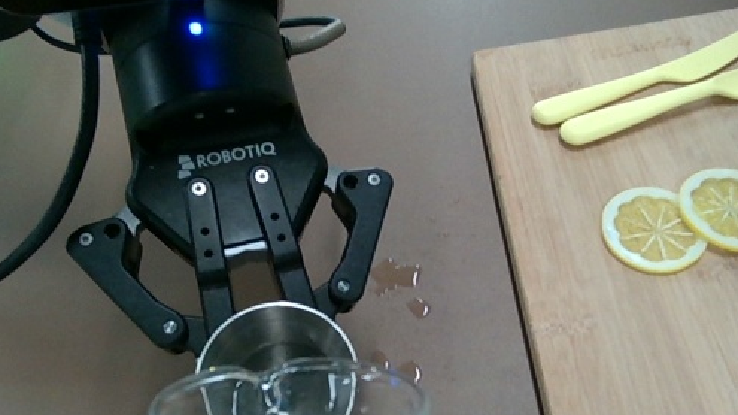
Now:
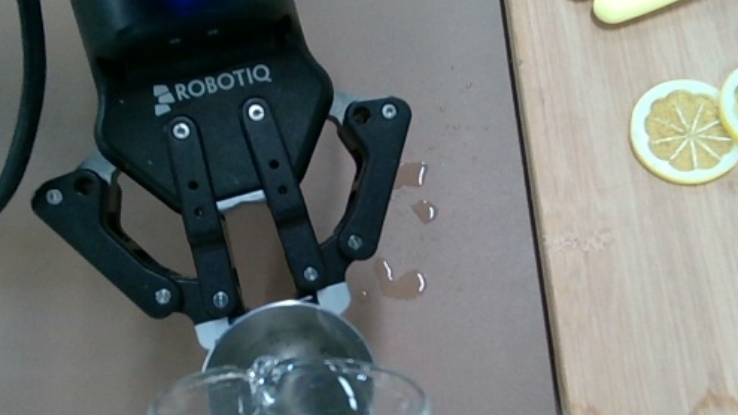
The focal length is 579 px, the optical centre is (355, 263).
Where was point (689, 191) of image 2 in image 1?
[662, 280]
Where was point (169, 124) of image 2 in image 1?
[189, 183]
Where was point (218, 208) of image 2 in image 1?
[225, 254]
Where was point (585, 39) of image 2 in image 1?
[555, 158]
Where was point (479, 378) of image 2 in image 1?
out of view
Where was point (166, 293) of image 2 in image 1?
[173, 325]
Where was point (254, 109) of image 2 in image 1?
[260, 173]
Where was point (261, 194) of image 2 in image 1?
[263, 244]
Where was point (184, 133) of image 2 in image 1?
[201, 190]
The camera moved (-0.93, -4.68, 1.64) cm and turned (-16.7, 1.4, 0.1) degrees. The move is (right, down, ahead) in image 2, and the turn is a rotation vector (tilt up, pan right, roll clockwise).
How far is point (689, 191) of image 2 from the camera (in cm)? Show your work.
In image 1: (662, 280)
Lens distortion: small
Corrected for the turn = (662, 280) rotated by (16.7, -1.4, -0.1) degrees = (654, 108)
Parallax in y = 108 - 191 = -83 px
Pixels from centre = 108 - 263 = -155 px
Depth = (focal length * move down - pixels from centre * move ahead) / parallax = (579 * (-4.68) - (-155) * 1.64) / (-83) = (-2709.72 - (-254.2)) / (-83) = -2455.52 / (-83) = 29.6 cm
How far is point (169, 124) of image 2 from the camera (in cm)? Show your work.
In image 1: (189, 183)
Lens distortion: small
Corrected for the turn = (189, 183) rotated by (16.7, -1.4, -0.1) degrees = (158, -3)
Parallax in y = -3 - 124 = -127 px
Pixels from centre = -3 - 263 = -266 px
Depth = (focal length * move down - pixels from centre * move ahead) / parallax = (579 * (-4.68) - (-266) * 1.64) / (-127) = (-2709.72 - (-436.24)) / (-127) = -2273.48 / (-127) = 17.9 cm
